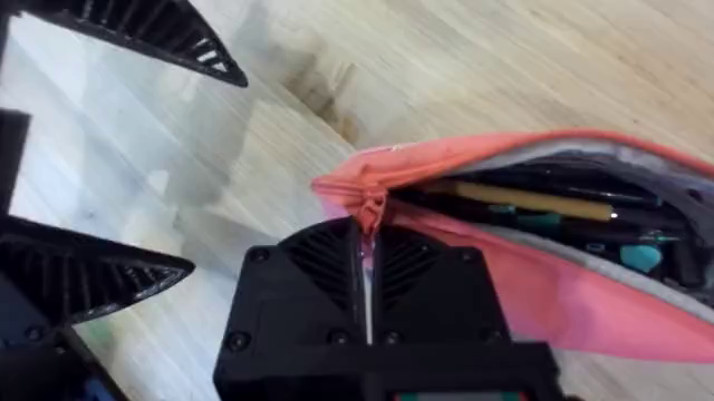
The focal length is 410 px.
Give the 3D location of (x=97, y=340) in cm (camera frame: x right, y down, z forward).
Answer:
(-23.1, 12.8, 35.5)

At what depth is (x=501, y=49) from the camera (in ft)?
0.881

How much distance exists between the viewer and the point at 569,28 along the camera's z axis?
10.14 inches

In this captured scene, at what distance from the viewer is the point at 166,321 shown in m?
0.336

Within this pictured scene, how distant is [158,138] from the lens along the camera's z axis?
1.122ft

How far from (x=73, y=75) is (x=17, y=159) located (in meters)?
0.212

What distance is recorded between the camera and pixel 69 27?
6.72 inches

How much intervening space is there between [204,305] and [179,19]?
0.227 m

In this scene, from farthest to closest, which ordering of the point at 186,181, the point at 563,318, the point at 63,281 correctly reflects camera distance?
1. the point at 186,181
2. the point at 563,318
3. the point at 63,281

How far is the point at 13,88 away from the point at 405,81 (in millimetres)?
377

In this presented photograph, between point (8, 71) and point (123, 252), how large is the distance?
1.086 feet

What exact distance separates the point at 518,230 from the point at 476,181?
3.5 centimetres

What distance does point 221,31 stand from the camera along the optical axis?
327 mm

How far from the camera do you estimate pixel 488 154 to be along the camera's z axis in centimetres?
19.3

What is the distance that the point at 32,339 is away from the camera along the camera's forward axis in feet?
0.570

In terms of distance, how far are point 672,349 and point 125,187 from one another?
0.393m

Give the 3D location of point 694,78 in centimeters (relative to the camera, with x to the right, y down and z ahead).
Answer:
(19.5, -6.8, 23.9)

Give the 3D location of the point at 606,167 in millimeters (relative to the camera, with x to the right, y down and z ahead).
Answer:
(122, -14, 204)

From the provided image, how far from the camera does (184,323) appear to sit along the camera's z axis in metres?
0.332

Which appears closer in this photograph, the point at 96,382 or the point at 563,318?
the point at 563,318

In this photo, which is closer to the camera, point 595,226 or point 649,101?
point 595,226

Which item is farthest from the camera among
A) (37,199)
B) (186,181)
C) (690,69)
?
(37,199)

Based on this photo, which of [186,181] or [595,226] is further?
[186,181]
